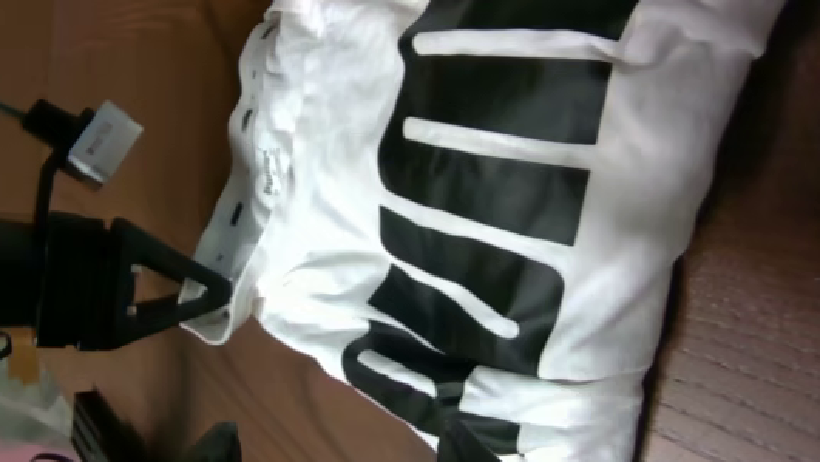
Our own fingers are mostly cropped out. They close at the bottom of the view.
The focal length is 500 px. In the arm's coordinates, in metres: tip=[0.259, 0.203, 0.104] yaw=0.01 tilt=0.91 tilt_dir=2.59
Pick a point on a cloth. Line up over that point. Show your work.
Cloth: at (445, 238)
Going straight down, the gripper lands at: (544, 393)
Error right in the image ~ -0.030 m
Error up in the image ~ 0.047 m
Image right, in the arm's axes = (cos(yaw), sin(yaw)) = (cos(0.01), sin(0.01)) = (1.000, 0.010)
Image up, in the arm's axes = (-sin(yaw), cos(yaw)) = (-0.010, 1.000)
Move = error right * image right + error up * image up = -0.030 * (1.000, 0.010) + 0.047 * (-0.010, 1.000) = (-0.030, 0.047) m
Goal = tip + move = (0.259, 0.203) + (-0.030, 0.047) = (0.229, 0.250) m
Distance to move = sqrt((-0.030)**2 + 0.047**2) = 0.056 m
Lined up before moving (within 0.02 m)? 0.056 >= 0.02, so no
